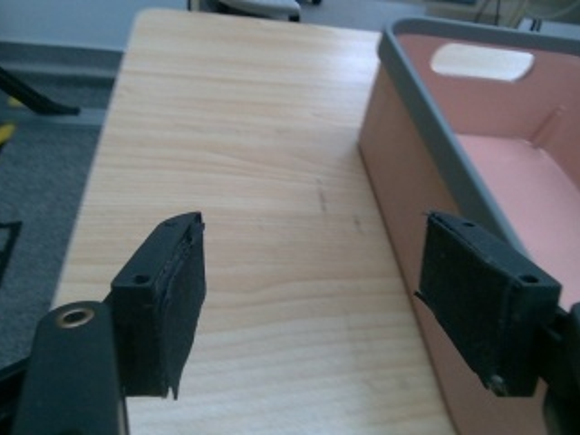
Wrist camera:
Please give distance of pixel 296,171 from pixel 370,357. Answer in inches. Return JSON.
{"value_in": 5.4}
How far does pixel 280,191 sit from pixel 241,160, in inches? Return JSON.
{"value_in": 1.5}
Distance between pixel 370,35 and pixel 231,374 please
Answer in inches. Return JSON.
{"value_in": 16.8}
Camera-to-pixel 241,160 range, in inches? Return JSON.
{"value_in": 11.0}
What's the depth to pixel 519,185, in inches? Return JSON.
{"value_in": 12.3}
